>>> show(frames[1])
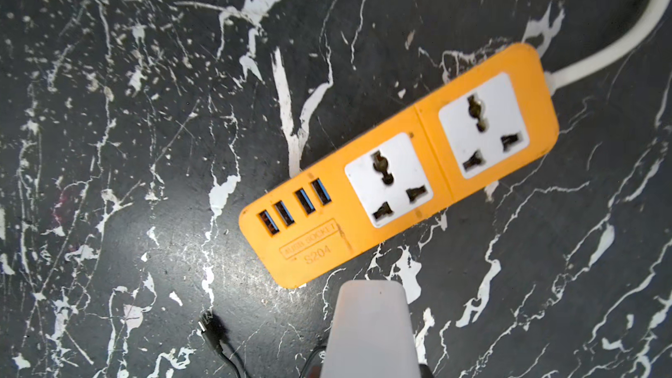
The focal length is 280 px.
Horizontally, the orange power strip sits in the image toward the right.
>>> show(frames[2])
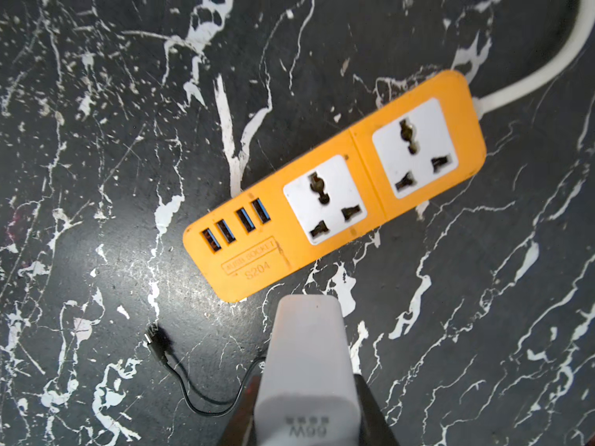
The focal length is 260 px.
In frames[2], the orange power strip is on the right.
